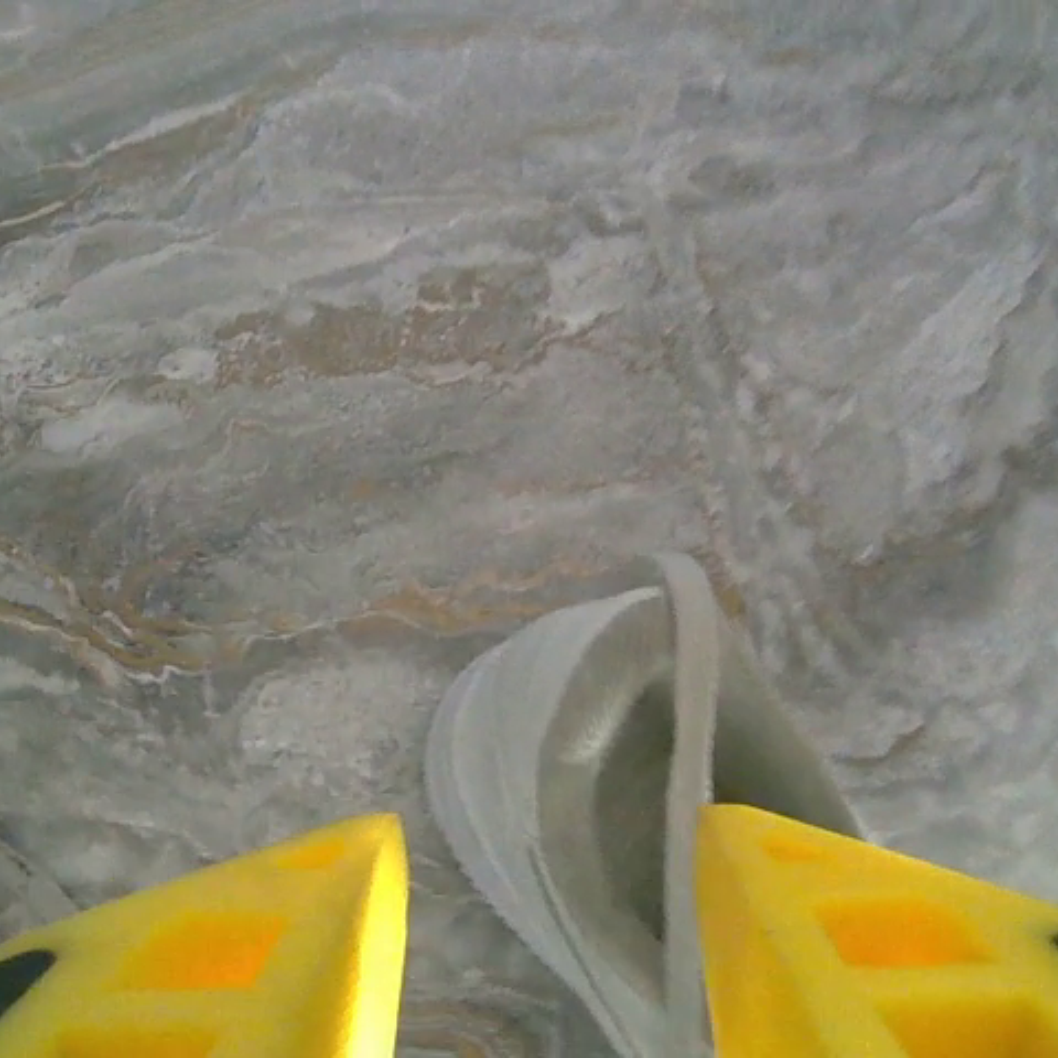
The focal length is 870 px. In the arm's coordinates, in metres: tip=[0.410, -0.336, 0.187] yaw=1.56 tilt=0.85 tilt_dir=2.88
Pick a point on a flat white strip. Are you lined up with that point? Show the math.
Flat white strip: at (691, 706)
Going straight down, the gripper lands at: (384, 861)
Offset right in the picture ≈ 0.044 m
Offset up in the picture ≈ 0.026 m
Picture right, in the arm's axes = (cos(yaw), sin(yaw)) = (cos(1.56), sin(1.56)) = (0.011, 1.000)
Picture up, in the arm's axes = (-sin(yaw), cos(yaw)) = (-1.000, 0.011)
Move = offset right × picture right + offset up × picture up = 0.044 × (0.011, 1.000) + 0.026 × (-1.000, 0.011) = (-0.026, 0.044) m
Goal = tip + move = (0.410, -0.336) + (-0.026, 0.044) = (0.384, -0.292) m
Length of the move = √((-0.026)² + 0.044²) = 0.051 m
Lined up (within 0.02 m)? 0.051 ≥ 0.02, so no
